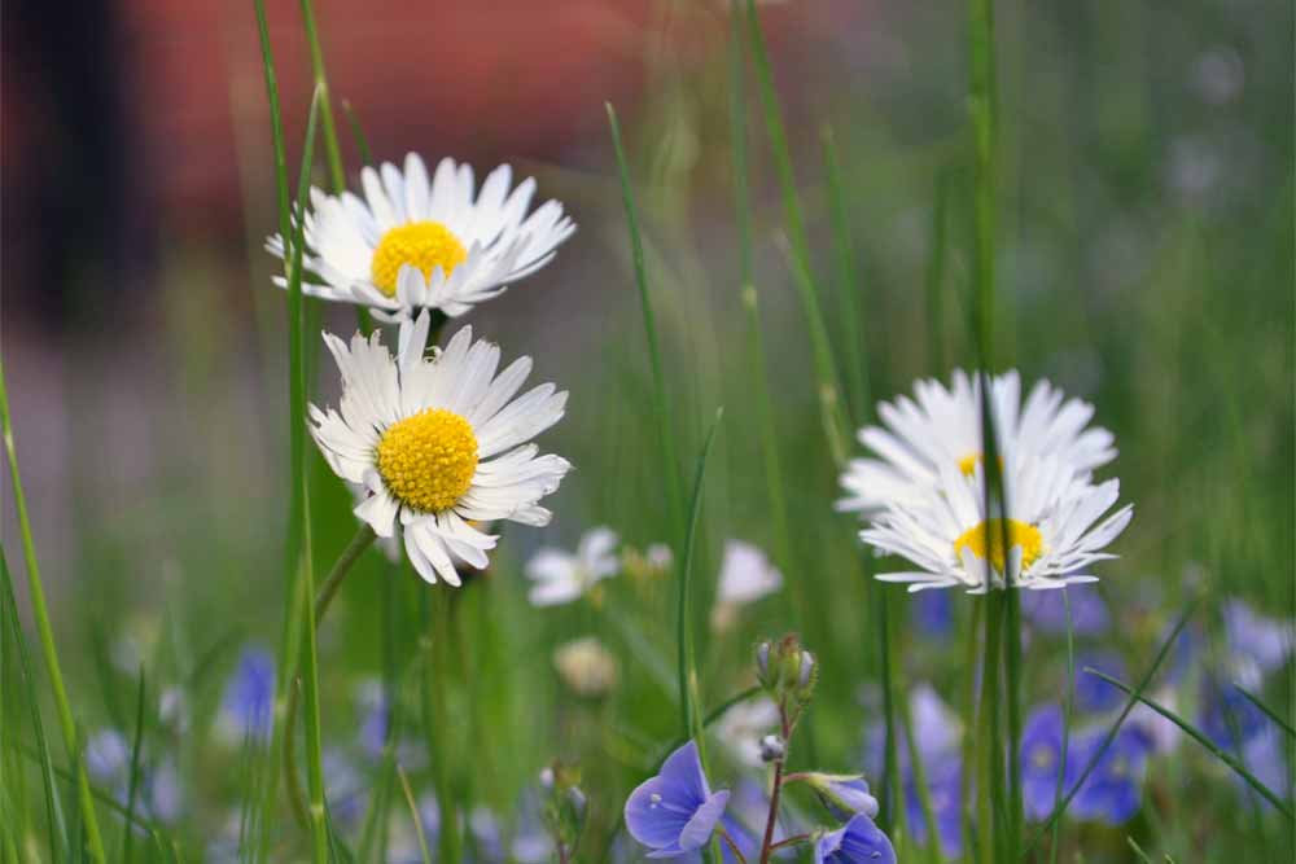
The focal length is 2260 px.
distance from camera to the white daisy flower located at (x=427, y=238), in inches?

7.1 inches.

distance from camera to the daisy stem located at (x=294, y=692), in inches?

6.7 inches.

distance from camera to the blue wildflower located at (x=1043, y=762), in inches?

8.5 inches.

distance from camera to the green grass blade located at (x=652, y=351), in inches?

6.8 inches.

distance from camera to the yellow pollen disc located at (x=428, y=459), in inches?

6.4 inches.

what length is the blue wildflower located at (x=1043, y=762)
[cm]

1.1 centimetres.

